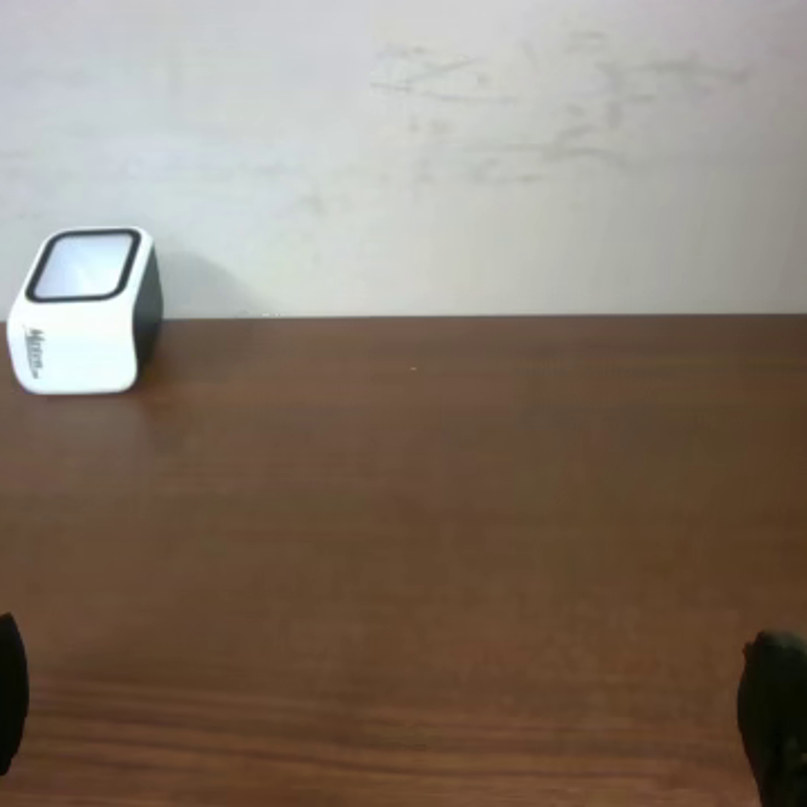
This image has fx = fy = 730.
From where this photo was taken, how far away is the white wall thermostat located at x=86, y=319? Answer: It's roughly 50.1 cm from the lens.
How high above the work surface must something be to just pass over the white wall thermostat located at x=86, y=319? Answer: It reaches 8.6 cm.
